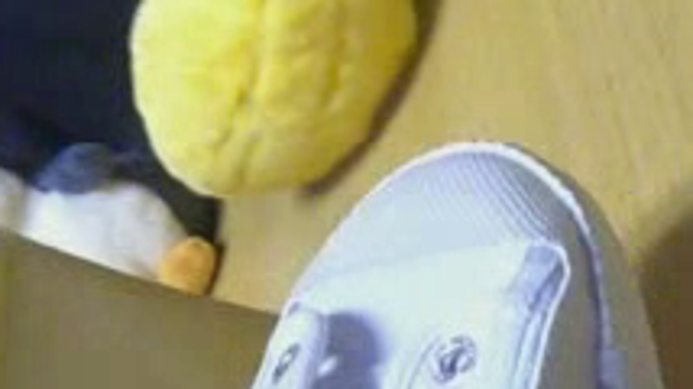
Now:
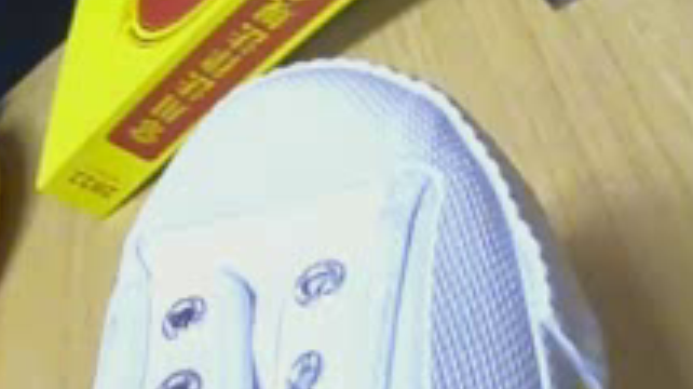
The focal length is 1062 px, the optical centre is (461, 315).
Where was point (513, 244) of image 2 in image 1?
moved
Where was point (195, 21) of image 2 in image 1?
out of view
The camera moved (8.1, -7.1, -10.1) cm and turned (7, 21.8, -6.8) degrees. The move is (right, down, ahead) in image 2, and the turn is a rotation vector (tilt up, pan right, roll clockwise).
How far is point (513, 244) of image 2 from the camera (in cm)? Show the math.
Match in image 1: it moved, so can't triangulate
Depth by eye: about 15.7 cm
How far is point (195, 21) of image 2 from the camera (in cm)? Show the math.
Match in image 1: out of view, so can't triangulate
Depth by eye: about 41.1 cm
